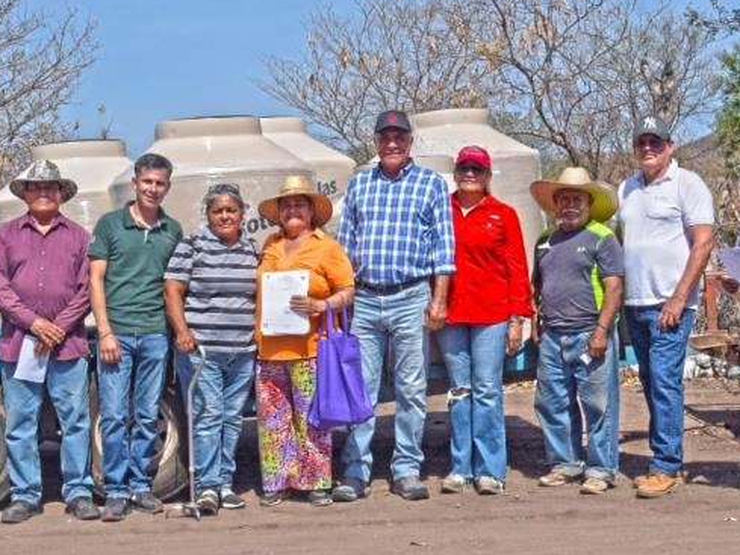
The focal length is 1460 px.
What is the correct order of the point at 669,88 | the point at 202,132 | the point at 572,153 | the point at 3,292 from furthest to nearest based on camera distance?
the point at 669,88 > the point at 572,153 > the point at 202,132 > the point at 3,292

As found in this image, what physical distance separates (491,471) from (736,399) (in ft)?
11.8

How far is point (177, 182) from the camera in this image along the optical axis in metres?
8.47

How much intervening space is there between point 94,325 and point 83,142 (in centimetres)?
305

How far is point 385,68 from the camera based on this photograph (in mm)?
22423

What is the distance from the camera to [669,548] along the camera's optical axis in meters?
6.60

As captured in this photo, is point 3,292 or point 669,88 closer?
point 3,292

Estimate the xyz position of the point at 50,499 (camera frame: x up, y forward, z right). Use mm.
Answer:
(-1253, 8167, -1798)

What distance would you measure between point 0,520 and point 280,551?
1.67 metres

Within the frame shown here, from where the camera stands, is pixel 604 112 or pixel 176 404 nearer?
pixel 176 404

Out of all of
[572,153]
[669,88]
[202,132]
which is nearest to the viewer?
[202,132]

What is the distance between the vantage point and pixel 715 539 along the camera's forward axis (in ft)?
22.2

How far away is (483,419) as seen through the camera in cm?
787

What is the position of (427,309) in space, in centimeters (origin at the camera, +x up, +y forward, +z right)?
(-17, 773, 30)

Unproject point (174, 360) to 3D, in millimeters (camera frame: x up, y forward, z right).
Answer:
(-445, 7782, -1044)

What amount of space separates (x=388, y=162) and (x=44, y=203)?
180cm

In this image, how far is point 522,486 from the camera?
26.6 feet

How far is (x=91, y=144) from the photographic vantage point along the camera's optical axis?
10263 mm

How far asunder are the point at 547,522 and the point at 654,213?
1.74 meters

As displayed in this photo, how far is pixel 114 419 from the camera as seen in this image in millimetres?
7513

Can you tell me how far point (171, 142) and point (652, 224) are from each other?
9.72 feet

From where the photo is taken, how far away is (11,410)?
24.6 ft

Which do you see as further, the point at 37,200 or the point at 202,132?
the point at 202,132
